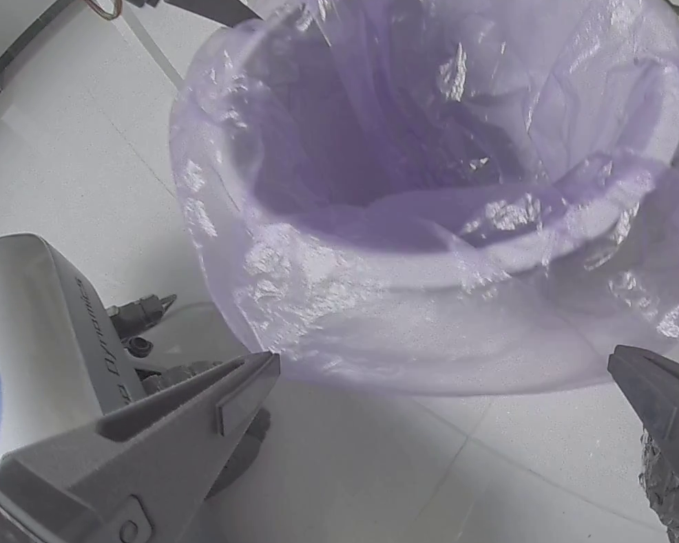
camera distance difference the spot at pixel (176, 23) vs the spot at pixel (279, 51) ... 64.4cm
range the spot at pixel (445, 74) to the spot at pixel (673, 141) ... 17.6cm
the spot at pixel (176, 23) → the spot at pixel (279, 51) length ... 94.1cm
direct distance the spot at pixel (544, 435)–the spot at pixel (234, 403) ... 28.2cm
